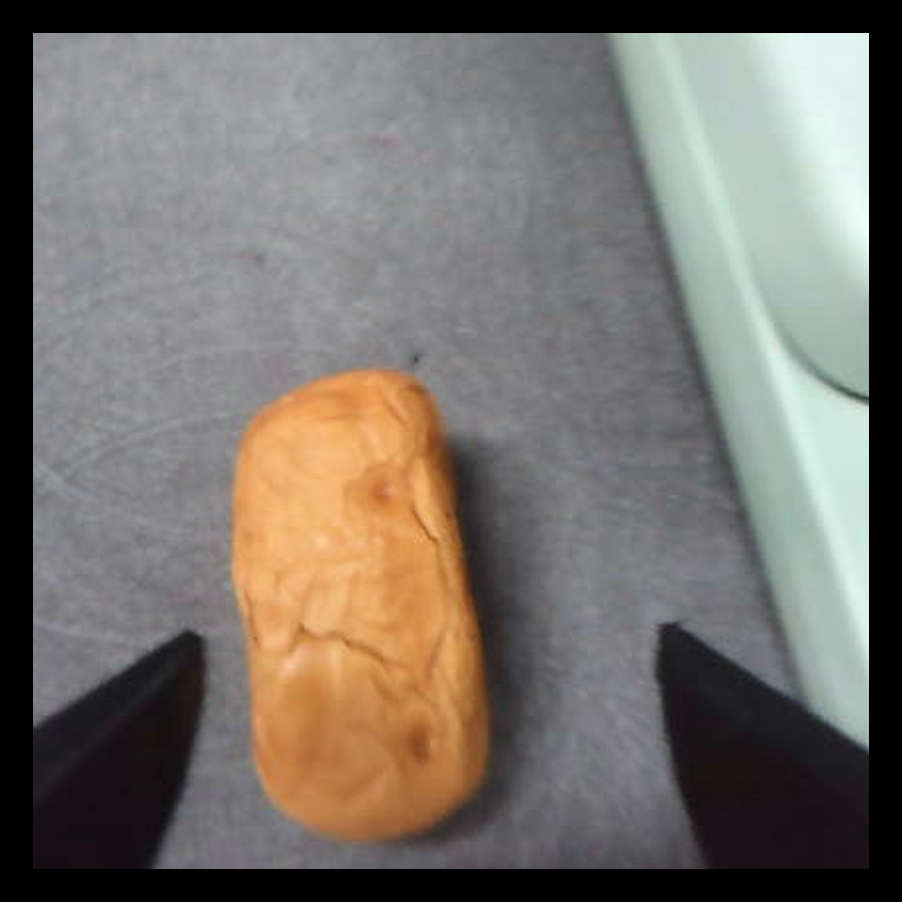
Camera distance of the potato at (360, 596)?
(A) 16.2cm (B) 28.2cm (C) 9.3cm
A
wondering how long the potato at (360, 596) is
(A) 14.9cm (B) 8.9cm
B
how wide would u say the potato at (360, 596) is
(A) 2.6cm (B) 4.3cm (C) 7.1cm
B
